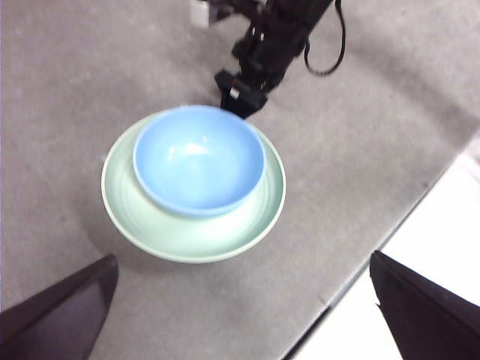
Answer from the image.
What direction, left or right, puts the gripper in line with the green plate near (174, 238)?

left

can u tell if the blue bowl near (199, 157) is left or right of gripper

left

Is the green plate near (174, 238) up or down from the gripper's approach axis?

down

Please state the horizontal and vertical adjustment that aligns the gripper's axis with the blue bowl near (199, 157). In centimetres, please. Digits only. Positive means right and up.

[-5.7, -4.5]

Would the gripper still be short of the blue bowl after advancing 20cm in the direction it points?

Yes.

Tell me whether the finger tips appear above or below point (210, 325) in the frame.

Above.

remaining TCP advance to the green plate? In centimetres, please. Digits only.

18.3

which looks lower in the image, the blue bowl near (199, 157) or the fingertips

The fingertips.

